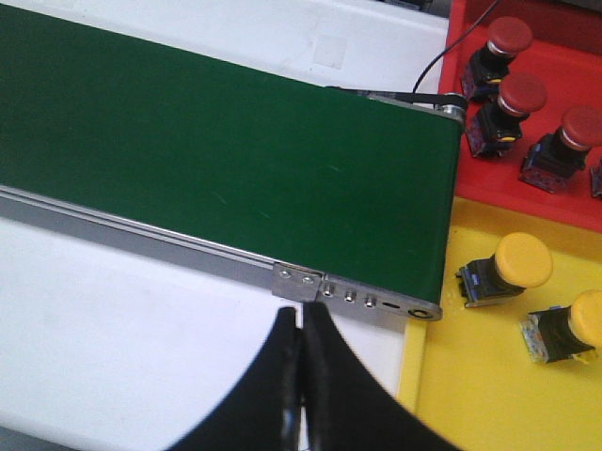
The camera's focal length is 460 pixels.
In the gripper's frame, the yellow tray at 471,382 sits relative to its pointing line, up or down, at 6.5 inches down.
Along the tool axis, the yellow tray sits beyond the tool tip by 7.2 inches.
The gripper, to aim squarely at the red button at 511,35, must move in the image up.
